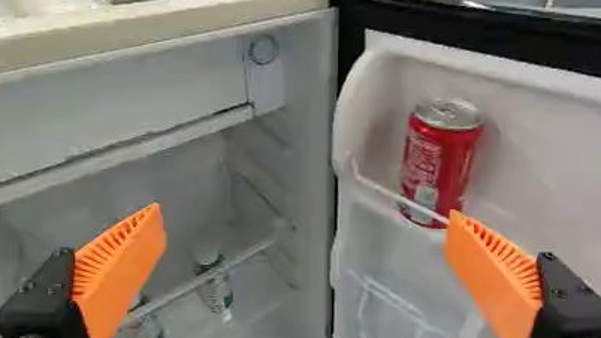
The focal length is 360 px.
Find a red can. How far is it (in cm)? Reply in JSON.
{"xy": [440, 148], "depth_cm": 27.0}
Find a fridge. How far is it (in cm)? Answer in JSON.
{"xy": [72, 45], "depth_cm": 24.6}
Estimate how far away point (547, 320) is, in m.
0.11
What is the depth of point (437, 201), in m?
0.29
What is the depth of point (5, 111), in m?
0.29
